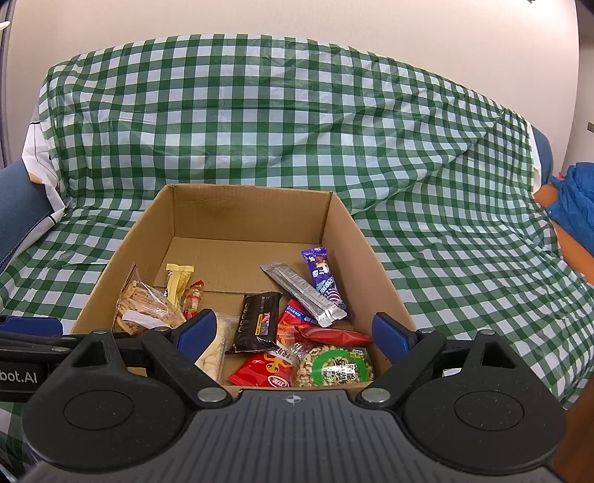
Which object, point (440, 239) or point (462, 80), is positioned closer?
point (440, 239)

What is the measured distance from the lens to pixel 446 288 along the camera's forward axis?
0.484 metres

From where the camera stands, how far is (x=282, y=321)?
317 millimetres

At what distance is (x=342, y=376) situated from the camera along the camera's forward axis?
0.794ft

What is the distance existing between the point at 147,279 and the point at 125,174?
38.2 centimetres

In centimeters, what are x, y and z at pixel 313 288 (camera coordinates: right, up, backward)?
(2.5, -5.3, -36.6)

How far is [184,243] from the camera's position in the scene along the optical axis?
17.93 inches

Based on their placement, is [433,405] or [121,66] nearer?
[433,405]

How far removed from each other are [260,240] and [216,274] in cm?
11.5

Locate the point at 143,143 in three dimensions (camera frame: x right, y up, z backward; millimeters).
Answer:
(-344, 240, -531)

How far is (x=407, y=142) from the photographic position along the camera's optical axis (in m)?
0.670

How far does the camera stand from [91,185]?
1.830ft

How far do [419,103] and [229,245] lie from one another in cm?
65.5

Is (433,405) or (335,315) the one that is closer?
(433,405)

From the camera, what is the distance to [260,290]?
38.7 cm

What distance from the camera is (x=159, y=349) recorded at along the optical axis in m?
0.076

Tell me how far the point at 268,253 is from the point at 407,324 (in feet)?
0.989
